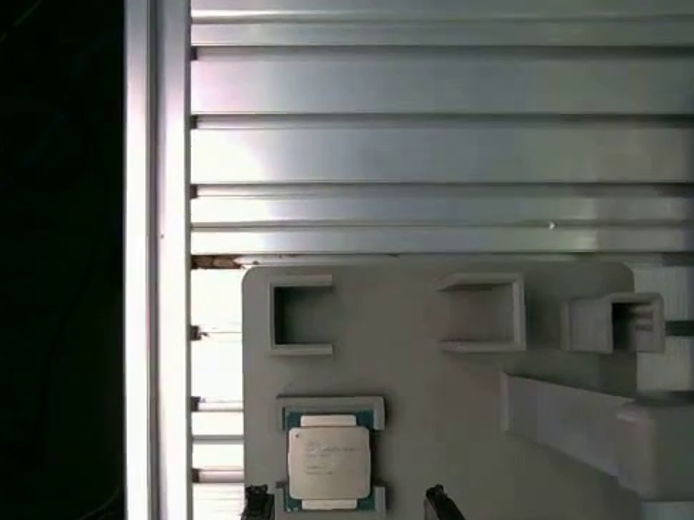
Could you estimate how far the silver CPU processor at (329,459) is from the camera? 29.4 centimeters
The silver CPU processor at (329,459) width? 4.3 centimeters
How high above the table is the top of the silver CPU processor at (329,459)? 1.9 centimeters
